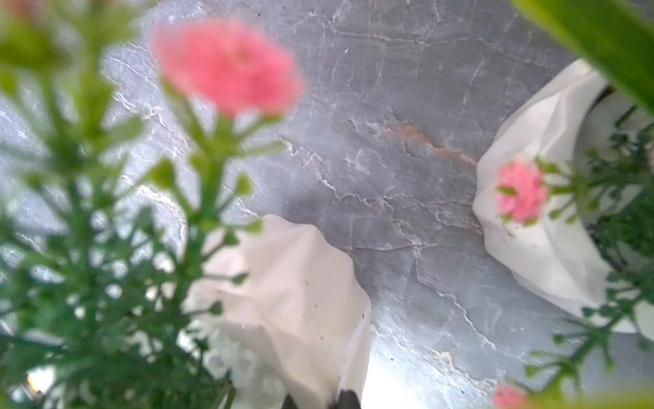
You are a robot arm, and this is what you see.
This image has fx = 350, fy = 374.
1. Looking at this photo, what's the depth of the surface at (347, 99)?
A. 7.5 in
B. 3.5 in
A. 7.5 in
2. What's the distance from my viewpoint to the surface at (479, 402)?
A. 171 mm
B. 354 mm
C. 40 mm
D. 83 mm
A. 171 mm
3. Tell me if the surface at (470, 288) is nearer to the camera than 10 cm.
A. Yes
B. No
B. No
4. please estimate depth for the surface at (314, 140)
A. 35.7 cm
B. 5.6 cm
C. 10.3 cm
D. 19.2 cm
D. 19.2 cm
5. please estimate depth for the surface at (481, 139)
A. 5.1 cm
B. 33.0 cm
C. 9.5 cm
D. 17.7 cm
D. 17.7 cm
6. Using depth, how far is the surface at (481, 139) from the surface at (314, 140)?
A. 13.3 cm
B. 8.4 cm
B. 8.4 cm
